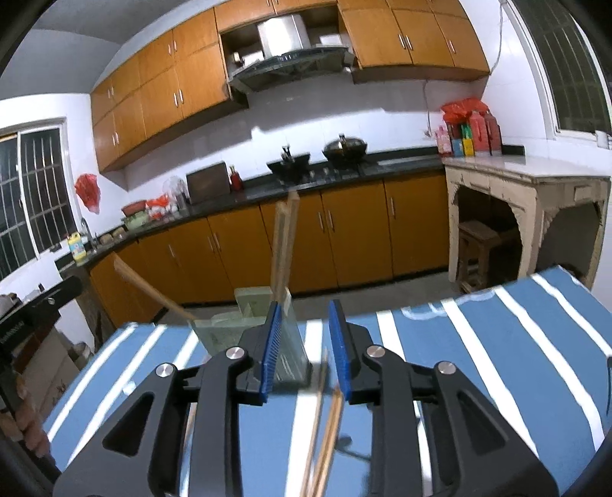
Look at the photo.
- point (x=307, y=407) depth estimate: 26.6 centimeters
- point (x=431, y=354) camera range: 29.5 centimeters
- straight-line distance point (x=285, y=358) to point (x=307, y=407): 8.2 centimeters
- depth to point (x=446, y=422): 4.3 centimeters
